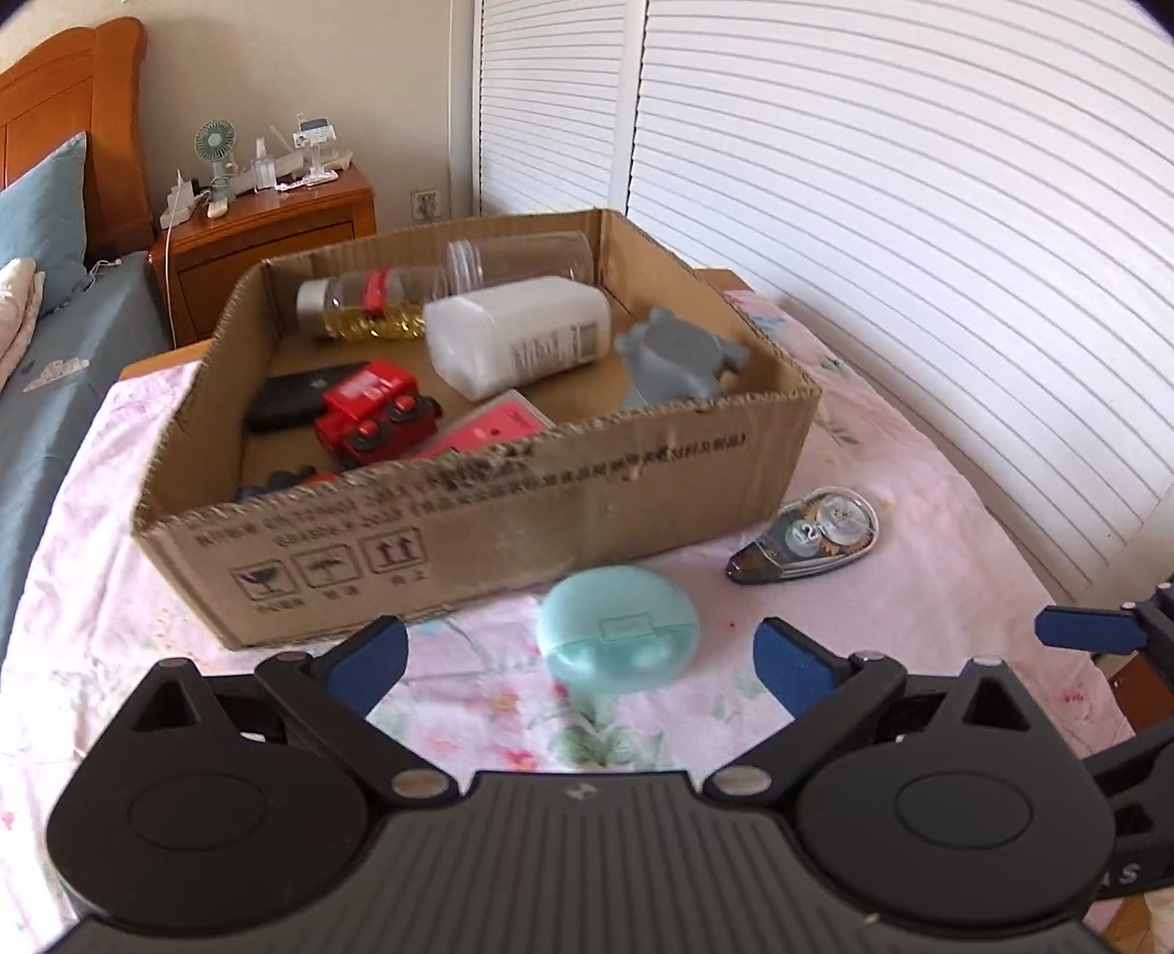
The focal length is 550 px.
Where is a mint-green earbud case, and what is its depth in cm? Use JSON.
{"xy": [616, 624], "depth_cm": 18.6}
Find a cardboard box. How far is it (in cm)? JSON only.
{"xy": [469, 514], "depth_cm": 17.2}
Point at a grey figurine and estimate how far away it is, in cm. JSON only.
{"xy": [676, 357], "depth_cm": 18.6}
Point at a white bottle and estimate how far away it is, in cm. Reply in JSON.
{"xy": [517, 335], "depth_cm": 25.2}
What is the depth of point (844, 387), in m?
0.334
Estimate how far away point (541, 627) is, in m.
0.192
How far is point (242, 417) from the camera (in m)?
0.244
